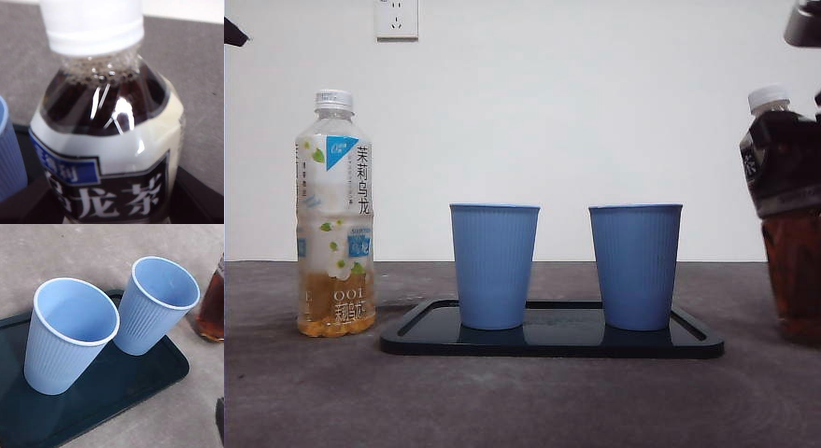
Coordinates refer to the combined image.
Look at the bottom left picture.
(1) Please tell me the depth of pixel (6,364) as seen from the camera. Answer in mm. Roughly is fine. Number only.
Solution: 394
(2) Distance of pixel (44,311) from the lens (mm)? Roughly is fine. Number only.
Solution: 361
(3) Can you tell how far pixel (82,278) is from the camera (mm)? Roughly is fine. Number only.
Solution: 539
